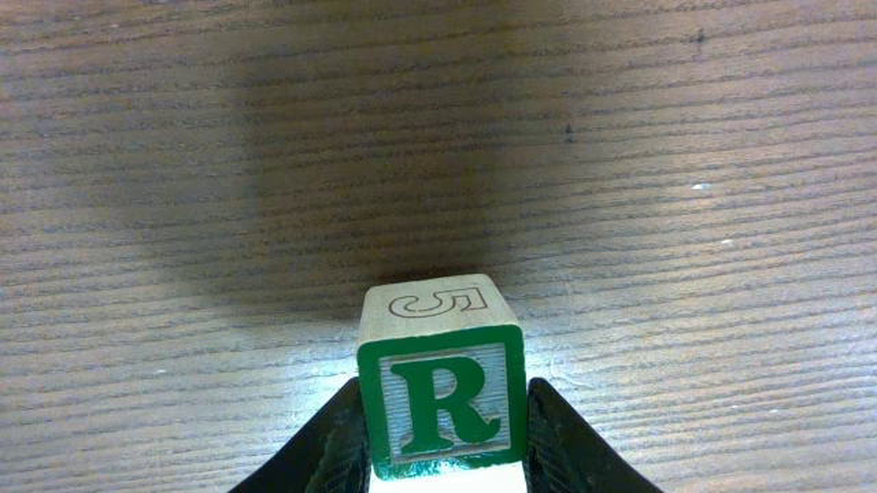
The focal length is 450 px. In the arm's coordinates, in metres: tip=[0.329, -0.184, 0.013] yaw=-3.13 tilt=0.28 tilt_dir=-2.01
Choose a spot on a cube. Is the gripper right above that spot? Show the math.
Cube: at (440, 355)
Going straight down, the gripper lands at: (437, 404)
Error right in the picture ~ -0.001 m
Error up in the picture ~ 0.017 m
Picture right, in the arm's axes = (cos(yaw), sin(yaw)) = (cos(-3.13), sin(-3.13)) = (-1.000, -0.012)
Picture up, in the arm's axes = (-sin(yaw), cos(yaw)) = (0.012, -1.000)
Move = error right * picture right + error up * picture up = -0.001 * (-1.000, -0.012) + 0.017 * (0.012, -1.000) = (0.001, -0.017) m
Target = tip + move = (0.329, -0.184) + (0.001, -0.017) = (0.330, -0.201) m
Distance to move = sqrt(0.001**2 + (-0.017)**2) = 0.017 m
Lined up (within 0.02 m)? 0.017 < 0.02, so yes
